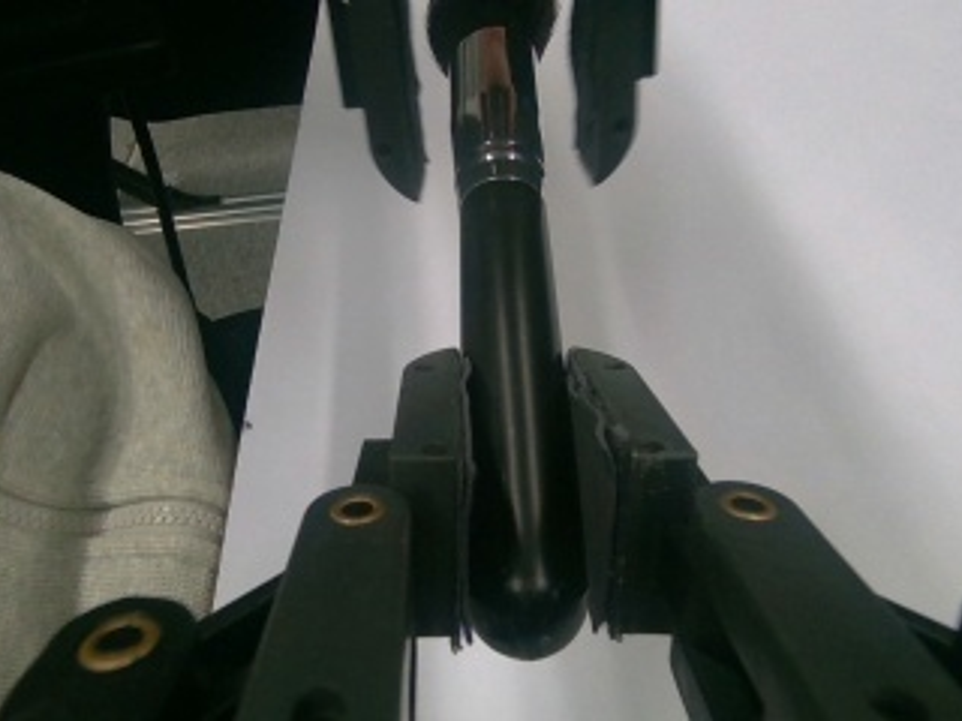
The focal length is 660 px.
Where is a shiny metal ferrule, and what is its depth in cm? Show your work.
Pixel: (497, 145)
Edges: (456, 115), (537, 108)
Apparent size = sqrt((537 - 456)^2 + (115 - 108)^2) = 81 px
True size ≈ 1.6 cm
Distance = focal length * true size / apparent size = 660 * 1.6 / 81 = 13.0 cm
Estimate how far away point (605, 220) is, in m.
0.252
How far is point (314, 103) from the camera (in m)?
0.331
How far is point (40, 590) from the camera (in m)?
0.197
